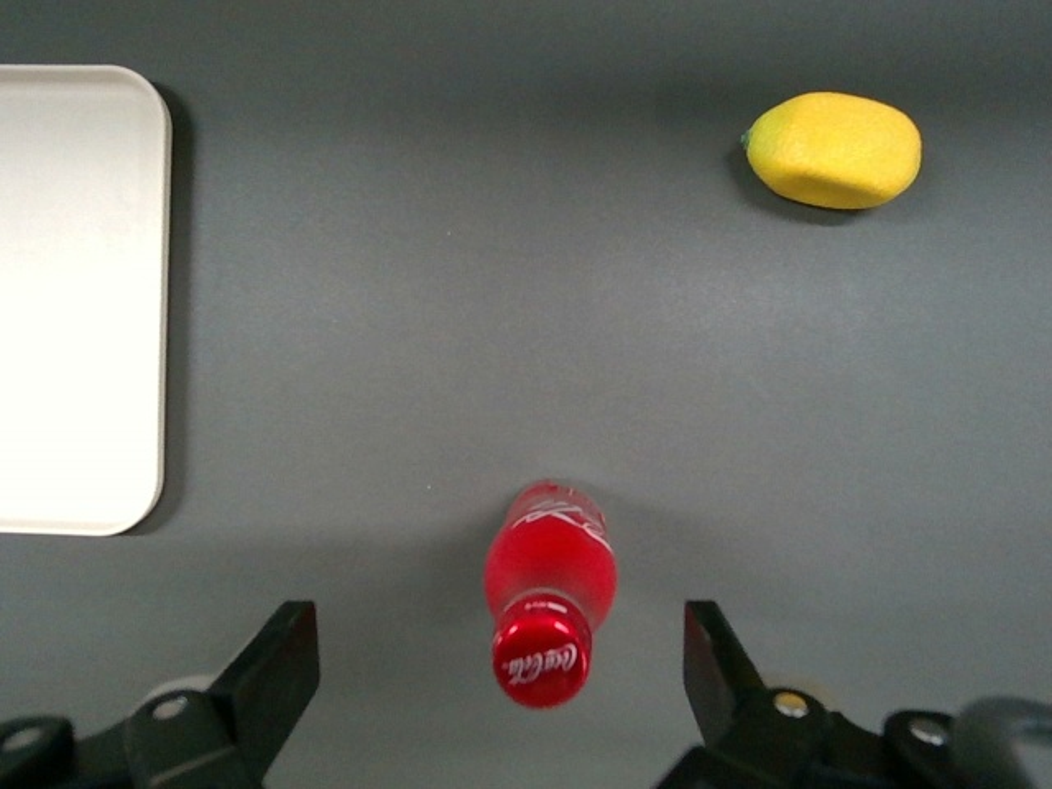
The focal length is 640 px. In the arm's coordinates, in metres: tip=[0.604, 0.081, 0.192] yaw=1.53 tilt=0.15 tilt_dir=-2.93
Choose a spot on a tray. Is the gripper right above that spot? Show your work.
Tray: at (66, 295)
Where the gripper would land: (514, 549)
Gap right in the picture ≈ -0.268 m
Gap up in the picture ≈ 0.120 m
Picture right, in the arm's axes = (cos(yaw), sin(yaw)) = (cos(1.53), sin(1.53)) = (0.041, 0.999)
Picture up, in the arm's axes = (-sin(yaw), cos(yaw)) = (-0.999, 0.041)
Move = gap right · picture right + gap up · picture up = -0.268 · (0.041, 0.999) + 0.120 · (-0.999, 0.041) = (-0.131, -0.263) m
Target = tip + move = (0.604, 0.081) + (-0.131, -0.263) = (0.473, -0.182) m
Length of the move = √((-0.131)² + (-0.263)²) = 0.294 m
Lined up (within 0.02 m)? 0.294 ≥ 0.02, so no
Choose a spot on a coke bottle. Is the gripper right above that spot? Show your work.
Coke bottle: at (549, 592)
Where the gripper would land: (514, 549)
Gap right in the picture ≈ 0.013 m
Gap up in the picture ≈ -0.002 m
Picture right, in the arm's axes = (cos(yaw), sin(yaw)) = (cos(1.53), sin(1.53)) = (0.041, 0.999)
Picture up, in the arm's axes = (-sin(yaw), cos(yaw)) = (-0.999, 0.041)
Move = gap right · picture right + gap up · picture up = 0.013 · (0.041, 0.999) + (-0.002) · (-0.999, 0.041) = (0.003, 0.013) m
Target = tip + move = (0.604, 0.081) + (0.003, 0.013) = (0.607, 0.094) m
Length of the move = √(0.003² + 0.013²) = 0.013 m
Lined up (within 0.02 m)? 0.013 < 0.02, so yes
